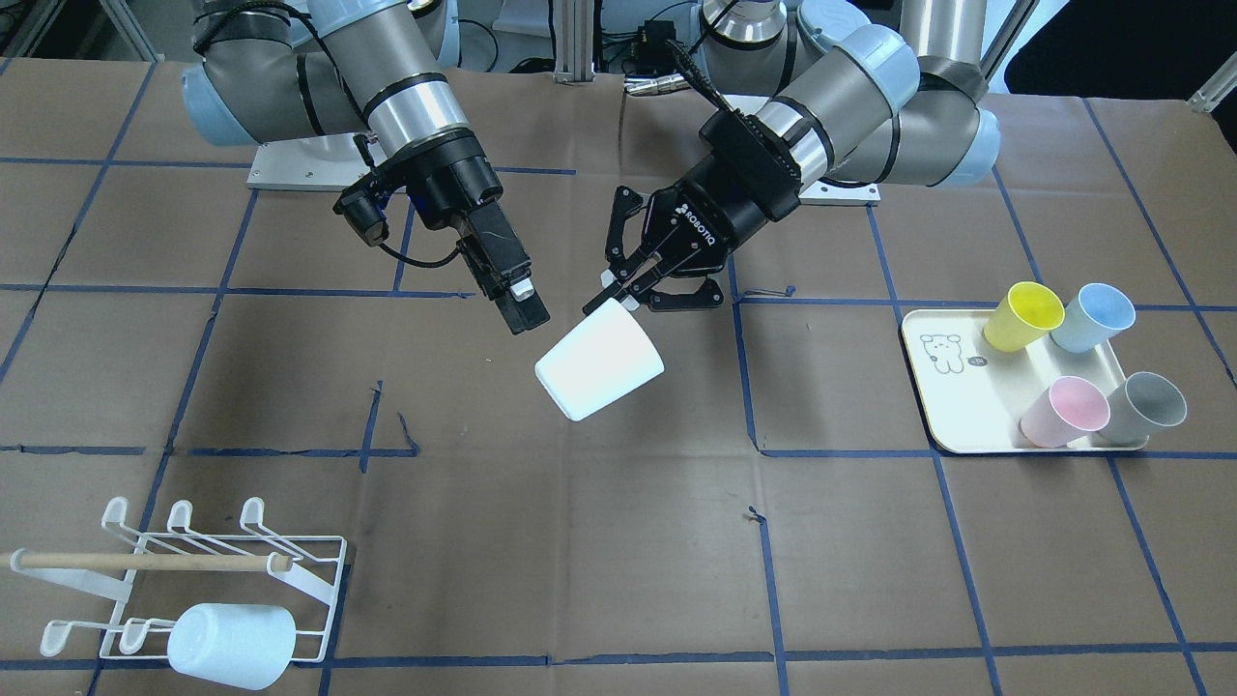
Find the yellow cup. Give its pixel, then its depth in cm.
(1027, 312), 93.7 cm
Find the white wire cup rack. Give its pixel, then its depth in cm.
(168, 576), 75.6 cm
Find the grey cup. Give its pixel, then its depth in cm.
(1144, 403), 88.0 cm
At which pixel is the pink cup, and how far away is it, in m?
(1073, 408), 0.874 m
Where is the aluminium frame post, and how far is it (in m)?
(573, 19), 1.090 m
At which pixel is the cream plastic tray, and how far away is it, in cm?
(974, 396), 92.0 cm
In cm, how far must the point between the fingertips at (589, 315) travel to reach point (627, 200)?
9.8
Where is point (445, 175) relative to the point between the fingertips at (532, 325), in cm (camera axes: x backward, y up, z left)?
5.2, 11.8, 6.2
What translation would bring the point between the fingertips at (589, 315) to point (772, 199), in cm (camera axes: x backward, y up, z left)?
7.6, 7.7, -13.2
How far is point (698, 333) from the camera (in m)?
0.953
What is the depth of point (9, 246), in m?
0.973
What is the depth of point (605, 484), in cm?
83.5
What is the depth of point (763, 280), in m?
0.997
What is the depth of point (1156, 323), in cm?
99.4
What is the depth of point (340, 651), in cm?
72.7
